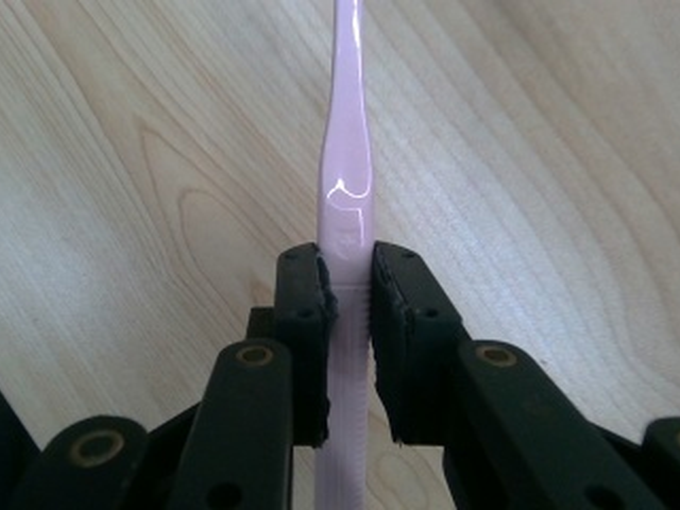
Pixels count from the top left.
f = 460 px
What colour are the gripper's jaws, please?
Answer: Black
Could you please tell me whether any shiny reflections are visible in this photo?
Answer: Yes, there are bright reflections on the glossy upper part of the item in the middle.
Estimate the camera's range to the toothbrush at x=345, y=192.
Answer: around 90 millimetres
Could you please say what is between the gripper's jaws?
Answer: A slim, pale pink handle, like a toothbrush's
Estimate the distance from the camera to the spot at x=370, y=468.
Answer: around 170 millimetres
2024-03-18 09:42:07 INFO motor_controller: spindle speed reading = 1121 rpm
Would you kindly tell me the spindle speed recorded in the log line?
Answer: The recorded spindle speed is 1121 rpm.
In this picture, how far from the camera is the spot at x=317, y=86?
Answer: around 169 millimetres
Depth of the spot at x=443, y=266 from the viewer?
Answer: around 171 millimetres
